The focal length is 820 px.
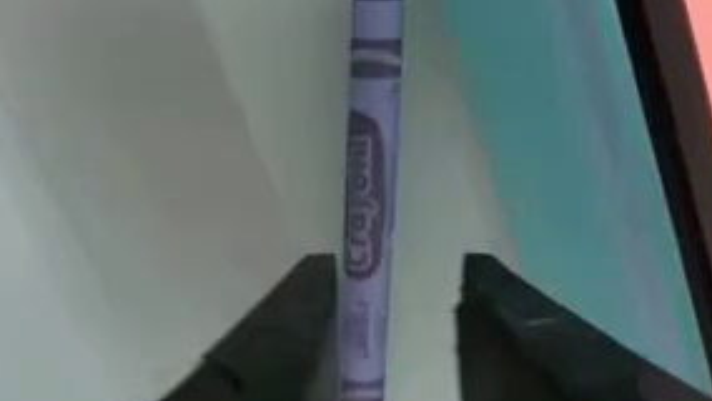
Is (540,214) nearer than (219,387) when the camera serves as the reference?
No

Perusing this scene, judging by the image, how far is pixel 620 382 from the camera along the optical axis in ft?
0.240

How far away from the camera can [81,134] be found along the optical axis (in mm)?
144

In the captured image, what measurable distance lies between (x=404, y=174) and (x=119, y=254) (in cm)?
5.5

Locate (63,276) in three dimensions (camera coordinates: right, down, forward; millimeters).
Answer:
(-54, 14, 151)

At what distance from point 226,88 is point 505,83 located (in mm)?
50

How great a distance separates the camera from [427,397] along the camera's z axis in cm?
16.5

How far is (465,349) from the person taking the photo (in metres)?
0.102

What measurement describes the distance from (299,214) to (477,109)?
38 mm

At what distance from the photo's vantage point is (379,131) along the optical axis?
0.449 feet

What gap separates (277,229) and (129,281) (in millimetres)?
29

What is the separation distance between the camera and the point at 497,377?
3.53 inches

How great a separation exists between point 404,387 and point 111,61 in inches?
3.29

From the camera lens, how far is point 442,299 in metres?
0.158

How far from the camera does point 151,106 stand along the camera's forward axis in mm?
143

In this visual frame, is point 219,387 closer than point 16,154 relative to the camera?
Yes

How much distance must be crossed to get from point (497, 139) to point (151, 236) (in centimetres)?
6.6

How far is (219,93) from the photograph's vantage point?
14.4 cm

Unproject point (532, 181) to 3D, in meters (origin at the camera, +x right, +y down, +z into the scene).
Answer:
(0.032, -0.004, 0.151)

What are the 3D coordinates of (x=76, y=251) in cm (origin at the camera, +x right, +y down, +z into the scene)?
(-5.2, 0.9, 15.0)
